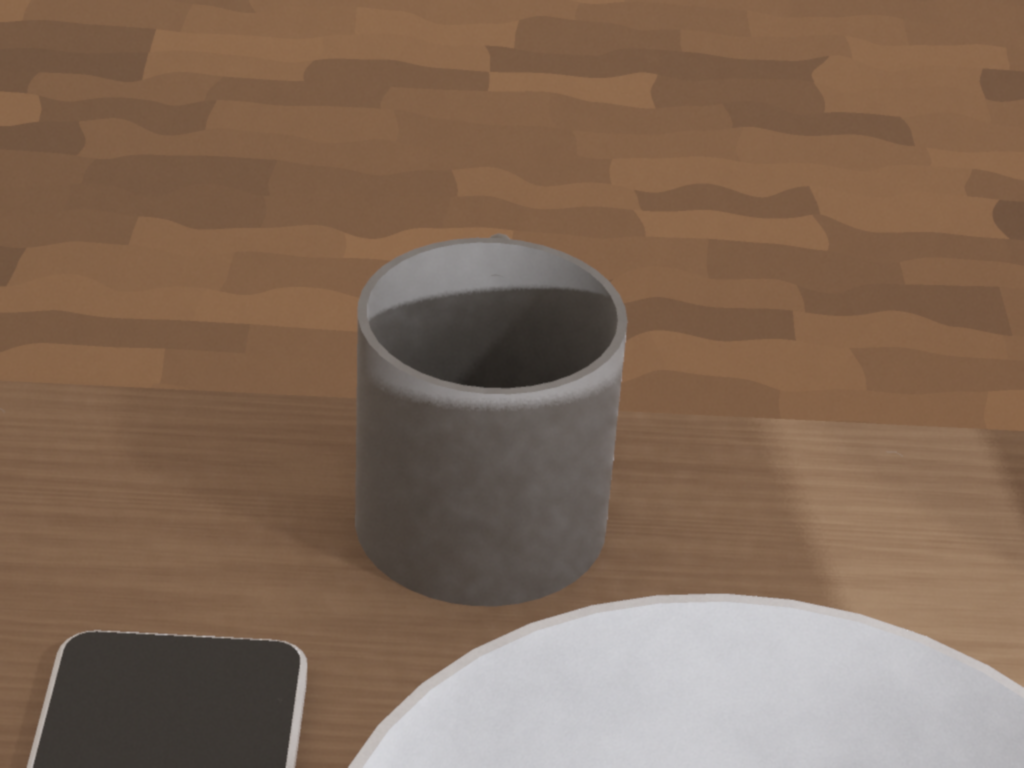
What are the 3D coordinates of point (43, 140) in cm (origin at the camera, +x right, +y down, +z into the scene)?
(-46.0, -23.9, 218.0)

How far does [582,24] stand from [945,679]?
6.323ft

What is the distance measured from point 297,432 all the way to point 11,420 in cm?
10.2

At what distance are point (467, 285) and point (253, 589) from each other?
0.12 m

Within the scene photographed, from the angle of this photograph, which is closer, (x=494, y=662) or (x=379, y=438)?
(x=494, y=662)

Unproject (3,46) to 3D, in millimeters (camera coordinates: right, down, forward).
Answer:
(-532, -353, 2325)

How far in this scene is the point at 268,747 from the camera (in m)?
0.66

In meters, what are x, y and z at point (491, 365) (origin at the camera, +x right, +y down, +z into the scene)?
(-0.007, -0.006, 0.774)

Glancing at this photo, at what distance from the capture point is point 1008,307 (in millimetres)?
2035

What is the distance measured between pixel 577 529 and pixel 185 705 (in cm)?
14.0

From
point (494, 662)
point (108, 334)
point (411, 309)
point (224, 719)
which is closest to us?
point (494, 662)

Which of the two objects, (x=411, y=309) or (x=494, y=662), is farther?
(x=411, y=309)

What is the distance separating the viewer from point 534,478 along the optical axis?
2.299 ft

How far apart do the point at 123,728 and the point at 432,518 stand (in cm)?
11.8

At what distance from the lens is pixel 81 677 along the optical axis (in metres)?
0.68

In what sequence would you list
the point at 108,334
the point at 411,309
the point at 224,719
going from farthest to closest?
1. the point at 108,334
2. the point at 411,309
3. the point at 224,719

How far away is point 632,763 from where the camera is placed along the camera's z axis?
1.962ft

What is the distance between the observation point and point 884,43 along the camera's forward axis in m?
2.43

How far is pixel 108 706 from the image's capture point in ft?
2.21

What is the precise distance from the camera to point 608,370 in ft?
2.29

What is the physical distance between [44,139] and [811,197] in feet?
2.47

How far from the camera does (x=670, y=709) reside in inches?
23.16

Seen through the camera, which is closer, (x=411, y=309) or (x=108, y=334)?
(x=411, y=309)
